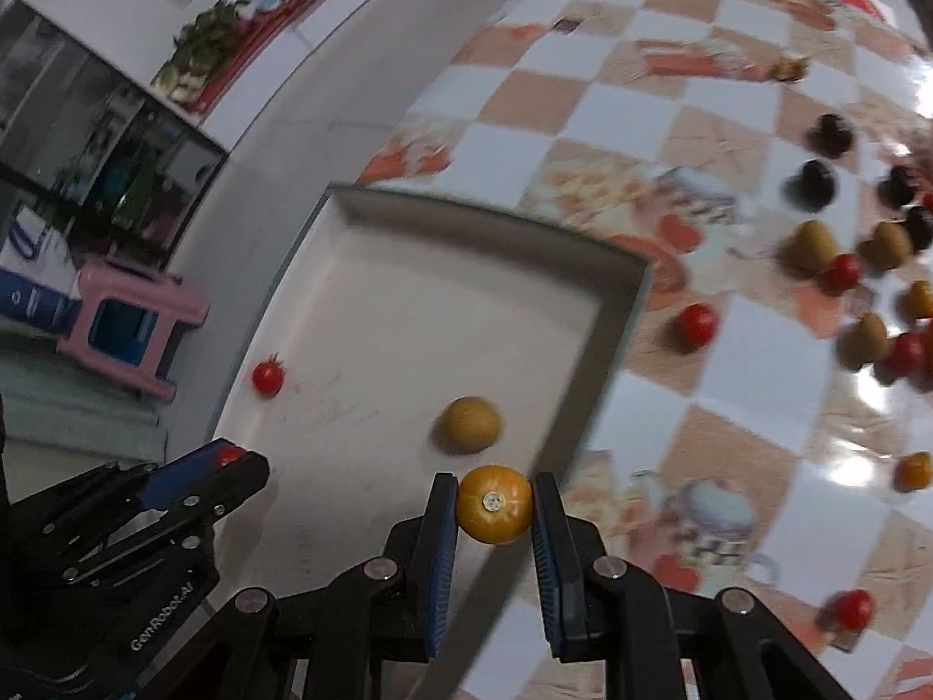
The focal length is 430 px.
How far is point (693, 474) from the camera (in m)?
0.182
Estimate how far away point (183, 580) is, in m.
0.097
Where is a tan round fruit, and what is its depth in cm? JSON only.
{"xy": [473, 421], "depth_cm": 19.0}
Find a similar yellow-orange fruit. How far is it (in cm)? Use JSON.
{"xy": [496, 496], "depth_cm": 10.3}
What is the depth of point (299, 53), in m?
1.237
